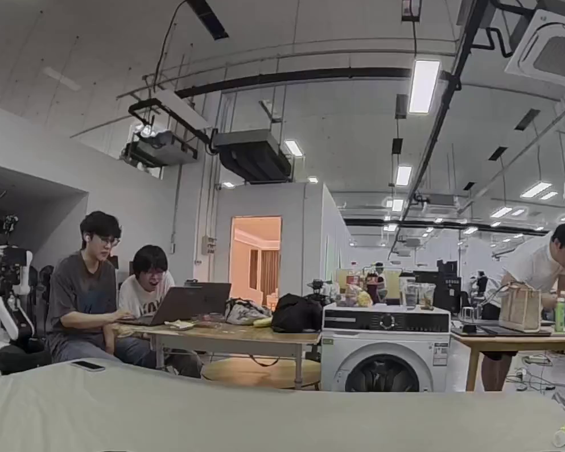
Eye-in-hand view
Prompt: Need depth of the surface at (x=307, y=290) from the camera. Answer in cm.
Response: 647.7 centimetres

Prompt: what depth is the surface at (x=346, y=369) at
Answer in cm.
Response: 133.2 centimetres

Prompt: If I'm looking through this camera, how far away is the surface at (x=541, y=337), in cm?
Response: 110.0 centimetres

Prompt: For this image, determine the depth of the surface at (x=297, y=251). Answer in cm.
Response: 663.6 centimetres

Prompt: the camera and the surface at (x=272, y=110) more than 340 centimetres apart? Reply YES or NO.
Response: YES

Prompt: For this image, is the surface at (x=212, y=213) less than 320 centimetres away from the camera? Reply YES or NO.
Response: NO

